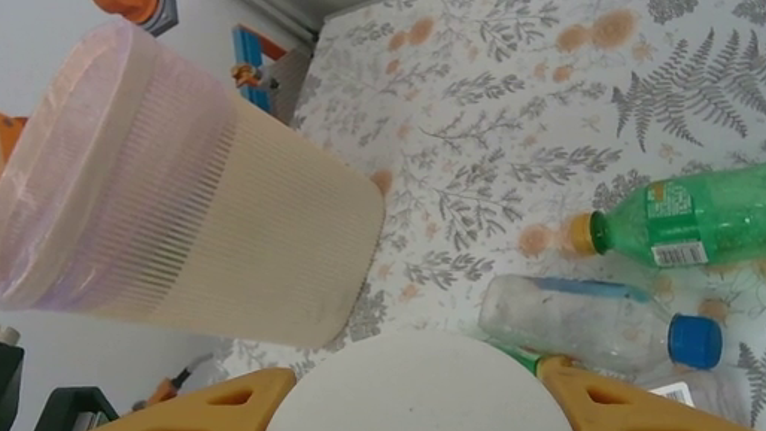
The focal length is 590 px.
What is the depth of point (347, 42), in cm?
82.9
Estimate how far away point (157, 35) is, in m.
0.792
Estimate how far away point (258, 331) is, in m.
0.546
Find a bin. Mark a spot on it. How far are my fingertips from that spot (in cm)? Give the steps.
Where the fingertips would meet: pixel (420, 400), depth ≈ 9.4 cm
Bin: pixel (164, 205), depth ≈ 44.7 cm
Forward = object depth - fingertip depth = 44.7 - 9.4 = 35.3 cm
Right of the fingertips ≈ -19.4 cm
Down from the fingertips ≈ -2.0 cm
Total distance = sqrt(forward^2 + right^2 + down^2) = sqrt(35.3^2 + (-19.4)^2 + (-2.0)^2) = 40.3 cm
